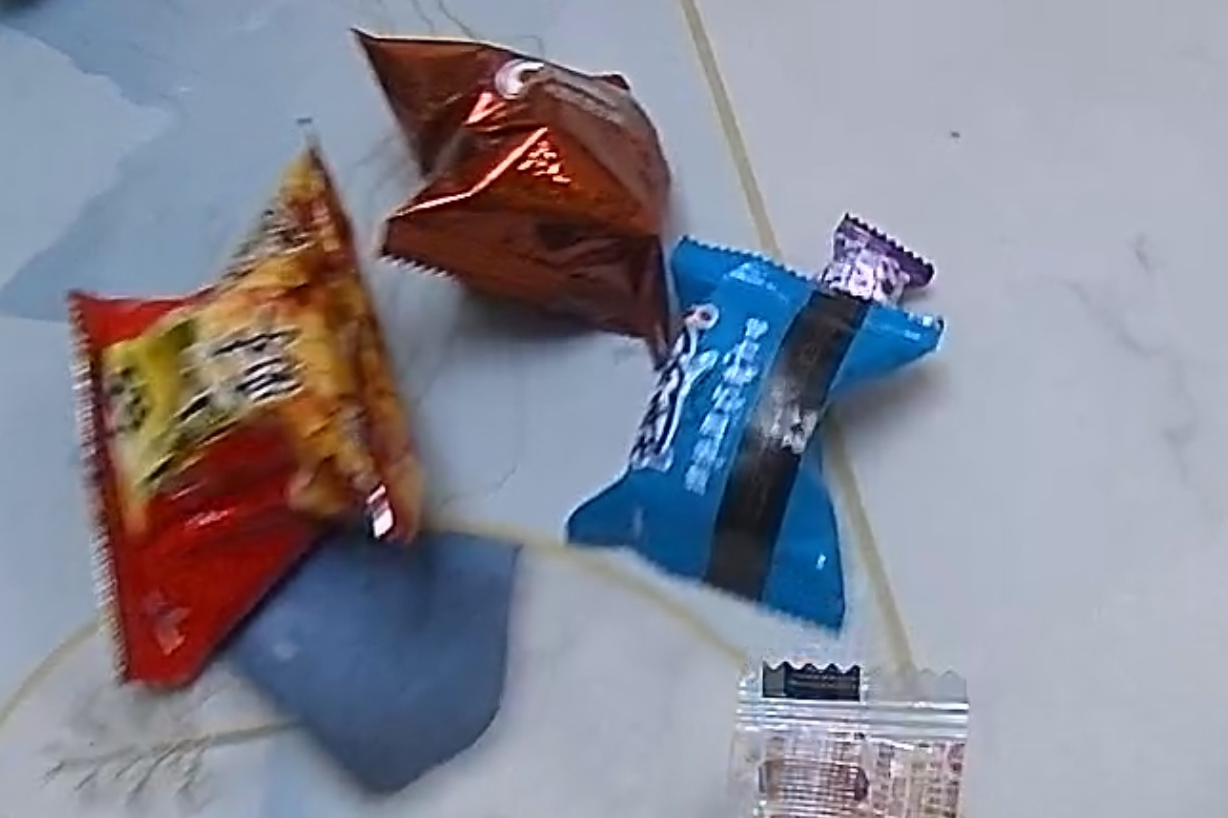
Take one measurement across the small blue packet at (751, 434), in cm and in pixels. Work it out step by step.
True size ~ 7.8 cm
Edge pixels: (701, 581), (805, 278)
Size in the image = sqrt((805 - 701)**2 + (581 - 278)**2) = 320 px
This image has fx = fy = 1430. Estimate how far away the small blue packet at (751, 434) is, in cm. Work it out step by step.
Distance from the camera = focal length * true size / size in the image = 1430 * 7.8 / 320 = 34.9 cm
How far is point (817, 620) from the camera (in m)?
0.344
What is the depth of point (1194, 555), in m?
0.360
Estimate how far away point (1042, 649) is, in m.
0.347
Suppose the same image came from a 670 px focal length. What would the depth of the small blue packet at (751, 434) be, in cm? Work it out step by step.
Distance from the camera = focal length * true size / size in the image = 670 * 7.8 / 320 = 16.3 cm
